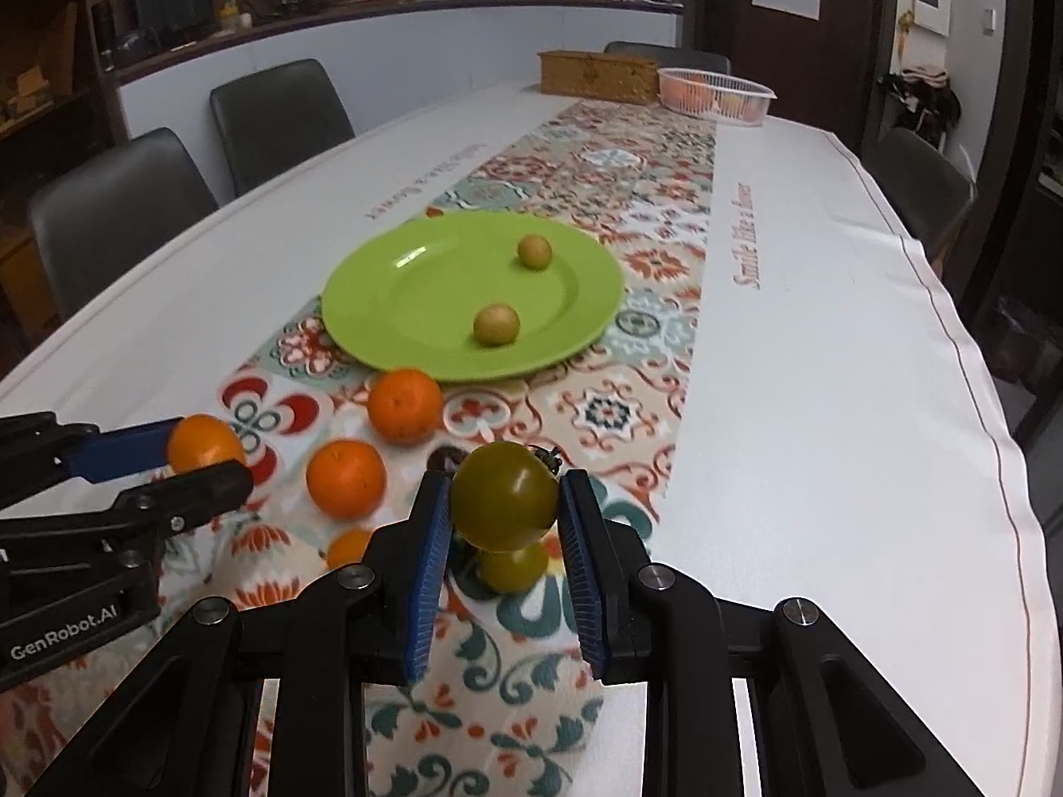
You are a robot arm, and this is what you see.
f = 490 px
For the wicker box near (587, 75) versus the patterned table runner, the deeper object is the wicker box.
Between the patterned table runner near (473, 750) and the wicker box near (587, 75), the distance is 109 cm.
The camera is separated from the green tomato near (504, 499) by 11 cm.
